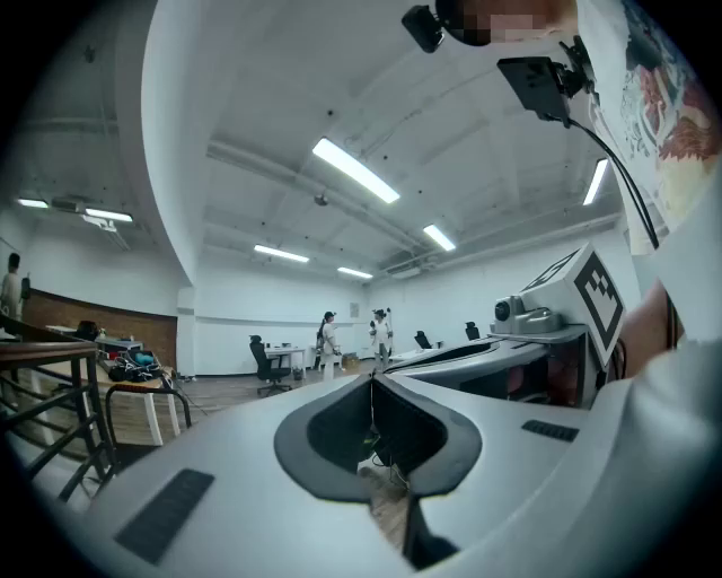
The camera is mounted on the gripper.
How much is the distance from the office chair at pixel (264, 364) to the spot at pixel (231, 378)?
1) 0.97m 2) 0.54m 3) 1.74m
3) 1.74m
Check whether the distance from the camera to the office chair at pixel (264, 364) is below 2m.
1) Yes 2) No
2) No
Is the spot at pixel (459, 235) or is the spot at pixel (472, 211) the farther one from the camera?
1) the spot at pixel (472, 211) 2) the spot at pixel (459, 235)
2) the spot at pixel (459, 235)
